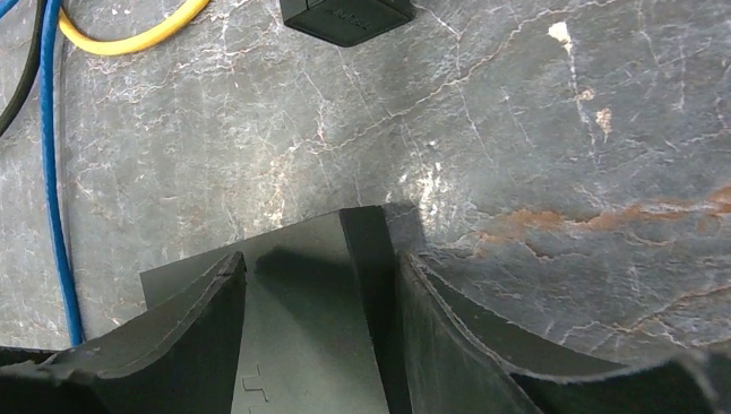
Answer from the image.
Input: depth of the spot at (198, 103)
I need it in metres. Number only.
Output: 0.199
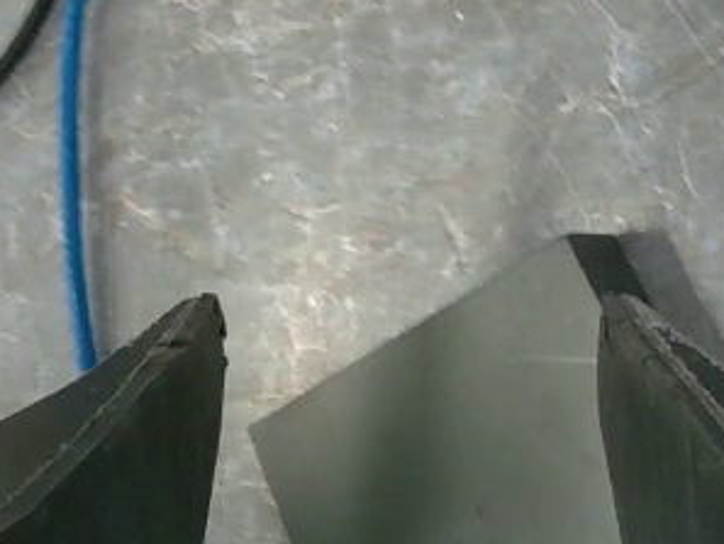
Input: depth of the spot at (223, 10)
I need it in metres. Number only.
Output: 0.302
